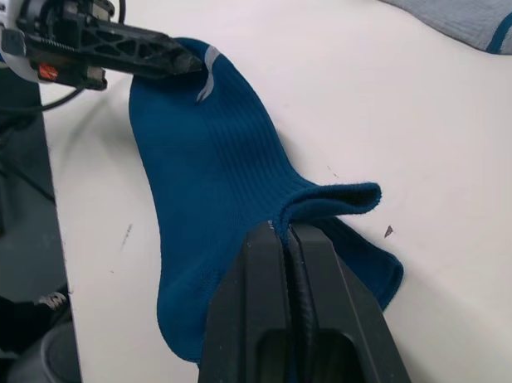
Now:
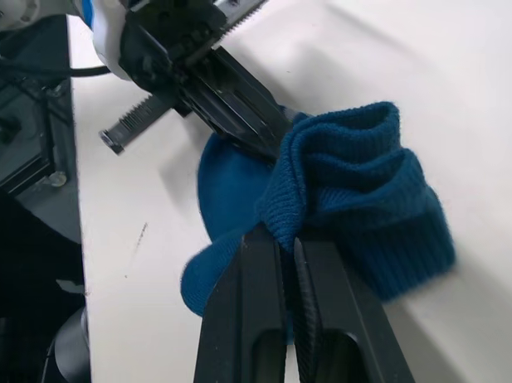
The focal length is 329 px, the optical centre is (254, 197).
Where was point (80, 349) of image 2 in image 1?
[39, 379]
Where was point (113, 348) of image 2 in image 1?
[101, 338]
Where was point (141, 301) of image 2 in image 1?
[129, 292]
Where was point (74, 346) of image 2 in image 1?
[32, 378]
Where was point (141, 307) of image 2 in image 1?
[129, 297]
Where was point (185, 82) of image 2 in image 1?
moved
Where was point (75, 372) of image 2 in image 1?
out of view
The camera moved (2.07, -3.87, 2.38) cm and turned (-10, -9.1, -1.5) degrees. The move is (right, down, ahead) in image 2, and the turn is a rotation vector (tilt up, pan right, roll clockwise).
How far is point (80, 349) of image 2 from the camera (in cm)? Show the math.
Same point in image 1: (39, 379)
Lens distortion: small
With the camera's turn undone = (39, 379) rotated by (10, 9.1, 1.5) degrees = (116, 295)
Disparity in y = 295 - 349 = -54 px
Pixels from centre = 295 - 197 = 98 px
Depth = (focal length · move down - pixels from centre · move ahead) / disparity = (329 · (-3.87) - 98 · 2.38) / (-54) = (-1273.23 - 233.24) / (-54) = -1506.47 / (-54) = 27.9 cm
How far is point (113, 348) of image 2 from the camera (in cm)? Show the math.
Same point in image 1: (101, 338)
Lens distortion: small
With the camera's turn undone = (101, 338) rotated by (10, 9.1, 1.5) degrees = (164, 265)
Disparity in y = 265 - 348 = -83 px
Pixels from centre = 265 - 197 = 68 px
Depth = (focal length · move down - pixels from centre · move ahead) / disparity = (329 · (-3.87) - 68 · 2.38) / (-83) = (-1273.23 - 161.84) / (-83) = -1435.07 / (-83) = 17.3 cm
